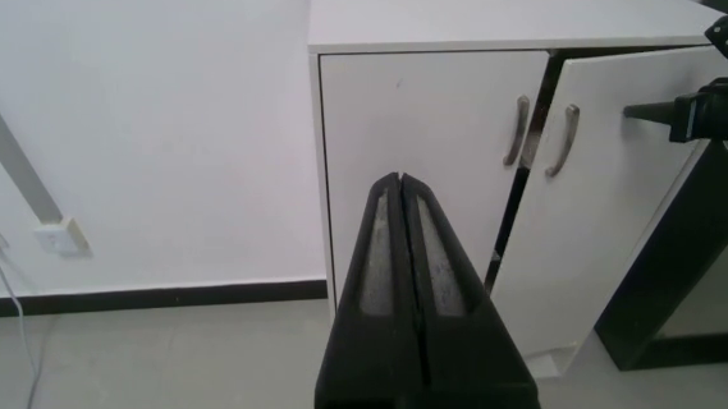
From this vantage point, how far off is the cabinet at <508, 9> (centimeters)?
It's roughly 51.4 centimeters from the lens.
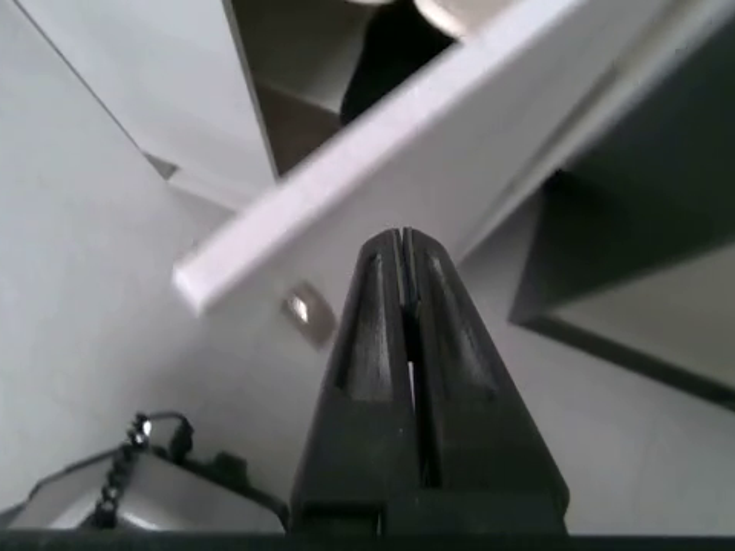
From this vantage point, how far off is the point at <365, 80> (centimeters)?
It's roughly 64.7 centimeters from the lens.
